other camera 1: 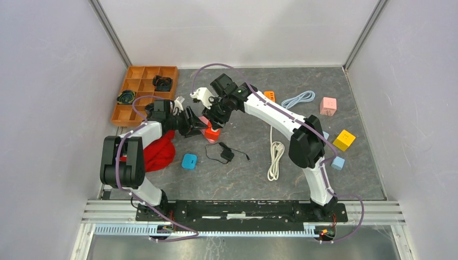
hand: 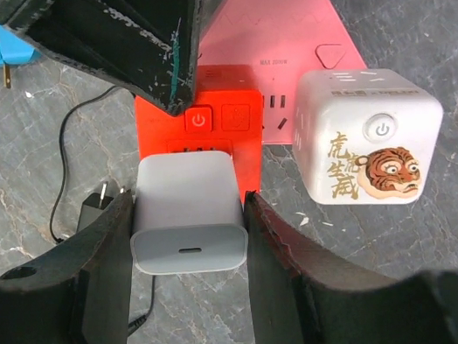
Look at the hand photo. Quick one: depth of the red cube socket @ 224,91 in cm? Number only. 16.8
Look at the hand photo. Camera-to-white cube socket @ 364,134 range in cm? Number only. 17.9
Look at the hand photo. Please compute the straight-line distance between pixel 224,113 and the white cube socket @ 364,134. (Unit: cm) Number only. 6.5
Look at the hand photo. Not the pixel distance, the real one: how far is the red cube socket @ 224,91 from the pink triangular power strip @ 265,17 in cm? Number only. 6.8
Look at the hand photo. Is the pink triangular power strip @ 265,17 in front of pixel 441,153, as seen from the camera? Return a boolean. True
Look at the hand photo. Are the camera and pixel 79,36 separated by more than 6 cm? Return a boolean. True
